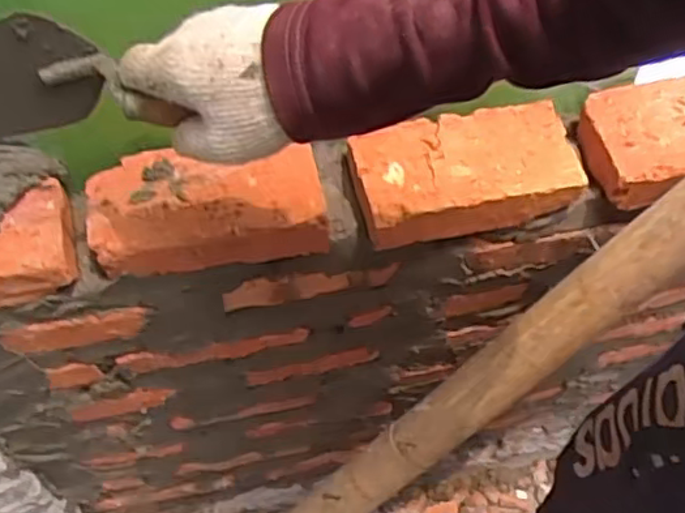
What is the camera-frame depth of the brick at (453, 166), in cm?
64.5
